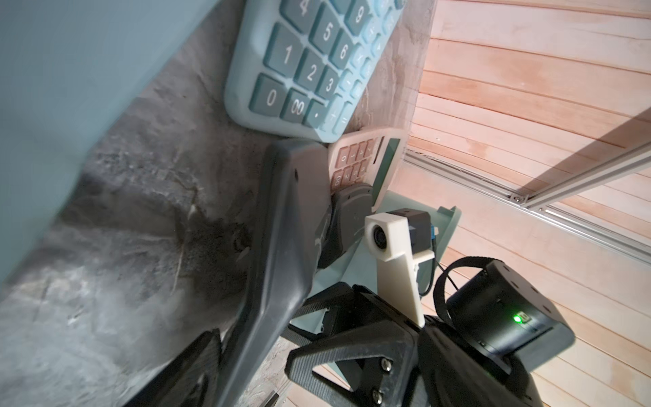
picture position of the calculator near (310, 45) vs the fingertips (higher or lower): higher
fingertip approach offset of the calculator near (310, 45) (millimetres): 58
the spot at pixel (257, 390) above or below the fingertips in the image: below
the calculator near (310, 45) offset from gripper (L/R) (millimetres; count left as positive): +4
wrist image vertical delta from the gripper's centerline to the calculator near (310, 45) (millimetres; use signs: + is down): -103
